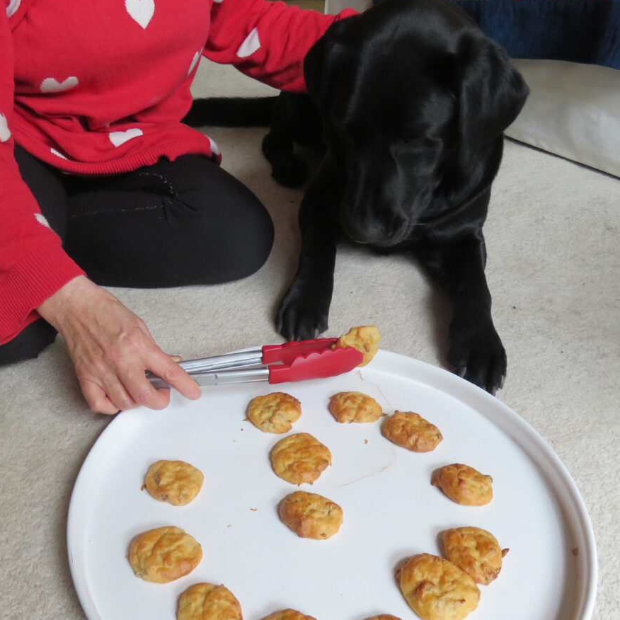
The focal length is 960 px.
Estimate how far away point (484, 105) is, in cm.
83.0
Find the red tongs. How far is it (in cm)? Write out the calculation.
Location: (269, 354)
Endpoints: (147, 377), (362, 354)
Apparent size = √((362 - 147)² + (377 - 354)²) = 216 px
Real size ≈ 18.0 cm
Depth = focal length × real size / apparent size = 960 × 18.0 / 216 = 80.0 cm
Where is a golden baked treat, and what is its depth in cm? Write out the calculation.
Location: (164, 554)
Endpoints: (129, 558), (202, 550)
Apparent size = √((202 - 129)² + (558 - 550)²) = 73 px
Real size ≈ 5.3 cm
Depth = focal length × real size / apparent size = 960 × 5.3 / 73 = 69.7 cm
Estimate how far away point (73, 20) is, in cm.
81.8
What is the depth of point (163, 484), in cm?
73.3
